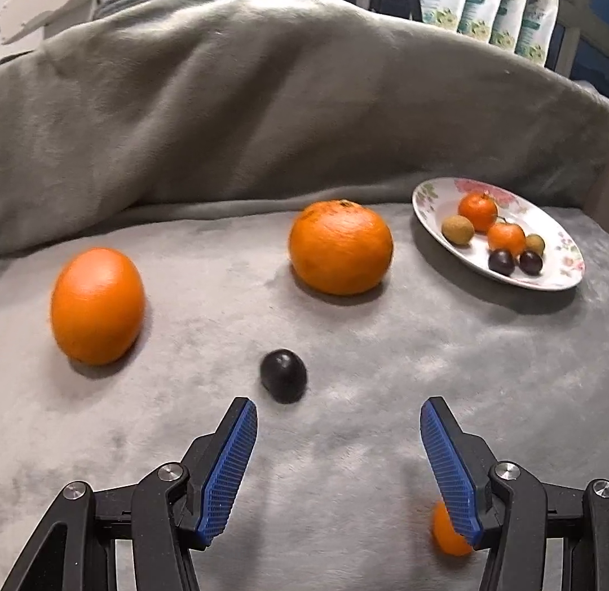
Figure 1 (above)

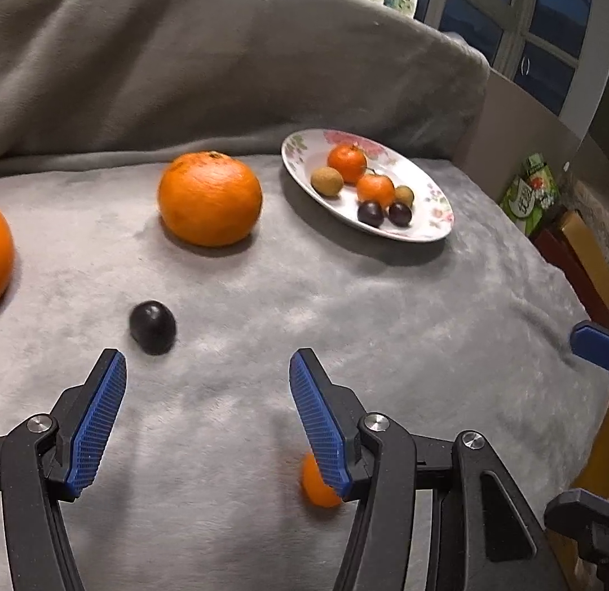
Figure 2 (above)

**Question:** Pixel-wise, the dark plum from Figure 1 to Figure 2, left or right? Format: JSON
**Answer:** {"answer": "left"}

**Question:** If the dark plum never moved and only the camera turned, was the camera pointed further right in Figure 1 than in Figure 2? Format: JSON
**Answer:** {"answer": "no"}

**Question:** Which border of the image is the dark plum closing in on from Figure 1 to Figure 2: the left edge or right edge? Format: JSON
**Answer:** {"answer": "left edge"}

